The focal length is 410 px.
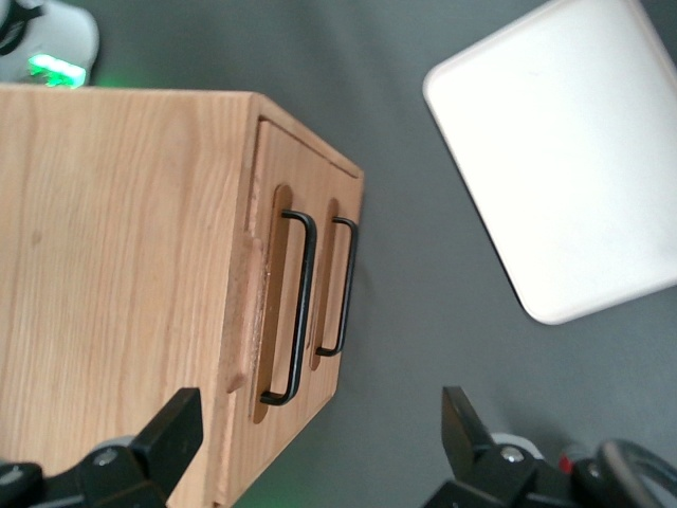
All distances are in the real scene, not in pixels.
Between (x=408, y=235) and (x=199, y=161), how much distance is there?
0.357m

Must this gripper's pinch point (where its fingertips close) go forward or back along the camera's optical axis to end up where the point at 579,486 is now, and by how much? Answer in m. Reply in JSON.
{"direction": "back", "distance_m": 0.066}

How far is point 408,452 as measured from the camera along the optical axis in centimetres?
60.0

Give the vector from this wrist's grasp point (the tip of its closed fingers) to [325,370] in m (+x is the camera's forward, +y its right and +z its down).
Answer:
(0.395, -0.015, 0.104)

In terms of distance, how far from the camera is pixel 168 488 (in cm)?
11.8

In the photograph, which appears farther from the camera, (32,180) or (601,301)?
(601,301)

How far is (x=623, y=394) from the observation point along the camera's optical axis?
1.691ft

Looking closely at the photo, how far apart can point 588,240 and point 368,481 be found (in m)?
0.469

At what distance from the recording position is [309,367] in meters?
0.483

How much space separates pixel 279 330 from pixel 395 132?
0.361m

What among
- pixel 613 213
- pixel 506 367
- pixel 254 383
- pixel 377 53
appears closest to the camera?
pixel 254 383

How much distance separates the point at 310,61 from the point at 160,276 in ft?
1.508

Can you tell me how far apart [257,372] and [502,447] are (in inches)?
10.71

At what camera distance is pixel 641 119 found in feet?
1.649

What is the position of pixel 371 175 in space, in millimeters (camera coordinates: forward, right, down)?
(609, 42, -118)

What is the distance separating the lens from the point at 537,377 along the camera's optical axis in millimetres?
545

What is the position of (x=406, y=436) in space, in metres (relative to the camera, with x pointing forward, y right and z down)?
(0.601, 0.094, 0.270)

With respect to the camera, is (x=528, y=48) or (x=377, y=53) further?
(x=377, y=53)

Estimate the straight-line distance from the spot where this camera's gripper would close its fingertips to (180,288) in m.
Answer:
0.194

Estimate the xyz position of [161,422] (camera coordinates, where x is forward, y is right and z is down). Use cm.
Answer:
(11.8, -5.3, 4.9)

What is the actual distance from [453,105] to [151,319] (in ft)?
1.551

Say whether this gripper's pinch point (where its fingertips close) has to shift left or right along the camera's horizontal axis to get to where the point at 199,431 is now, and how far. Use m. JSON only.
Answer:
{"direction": "left", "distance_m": 0.040}

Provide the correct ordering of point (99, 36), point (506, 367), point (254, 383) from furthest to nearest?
point (99, 36)
point (506, 367)
point (254, 383)

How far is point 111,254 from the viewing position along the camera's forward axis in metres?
0.328

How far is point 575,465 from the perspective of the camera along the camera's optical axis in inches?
3.66

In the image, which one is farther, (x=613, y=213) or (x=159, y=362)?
(x=613, y=213)

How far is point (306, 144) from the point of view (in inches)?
15.61
